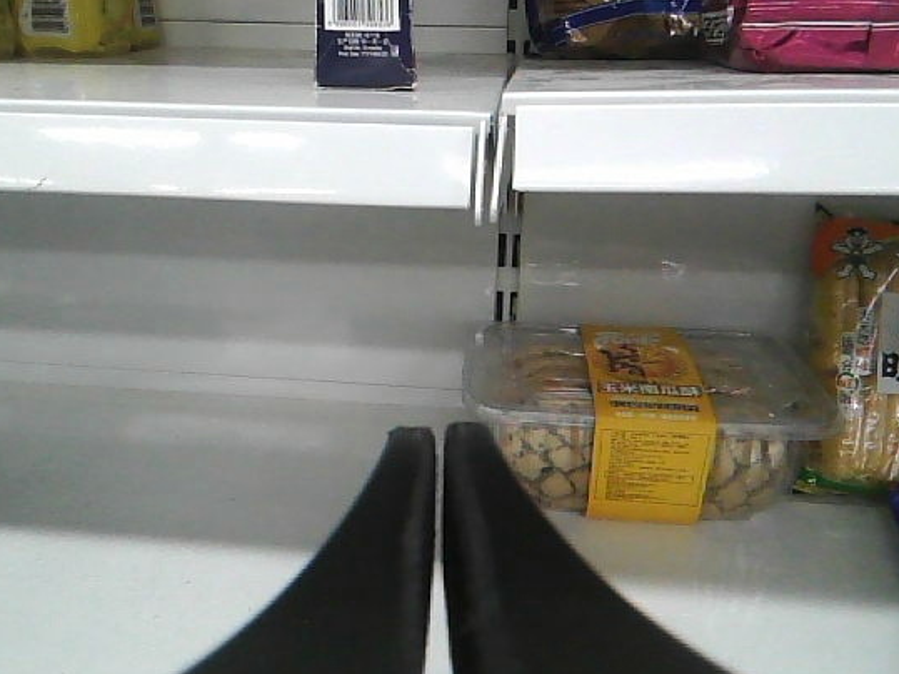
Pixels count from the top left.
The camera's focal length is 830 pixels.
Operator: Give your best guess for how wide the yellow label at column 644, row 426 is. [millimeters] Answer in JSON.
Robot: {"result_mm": 74}
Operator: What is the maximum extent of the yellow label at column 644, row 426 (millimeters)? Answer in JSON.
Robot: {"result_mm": 143}
